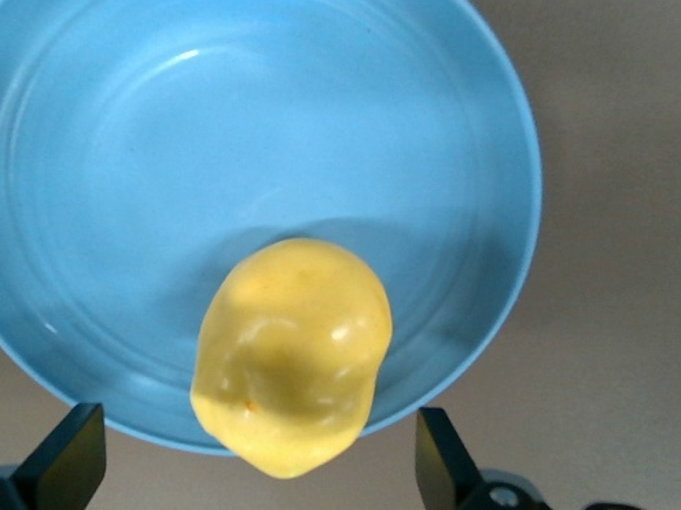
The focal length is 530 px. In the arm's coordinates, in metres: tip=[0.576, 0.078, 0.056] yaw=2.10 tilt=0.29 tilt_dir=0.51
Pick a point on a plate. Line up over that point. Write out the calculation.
Plate: pixel (206, 80)
Where the gripper would land: (266, 404)
Error right in the picture ≈ -0.019 m
Error up in the picture ≈ 0.094 m
Picture right, in the arm's axes = (cos(yaw), sin(yaw)) = (cos(2.10), sin(2.10)) = (-0.505, 0.863)
Picture up, in the arm's axes = (-sin(yaw), cos(yaw)) = (-0.863, -0.505)
Move = error right × picture right + error up × picture up = -0.019 × (-0.505, 0.863) + 0.094 × (-0.863, -0.505) = (-0.072, -0.064) m
Goal = tip + move = (0.576, 0.078) + (-0.072, -0.064) = (0.504, 0.014) m
Distance to move = √((-0.072)² + (-0.064)²) = 0.096 m
Lined up before the move (within 0.02 m)? 0.096 ≥ 0.02, so no
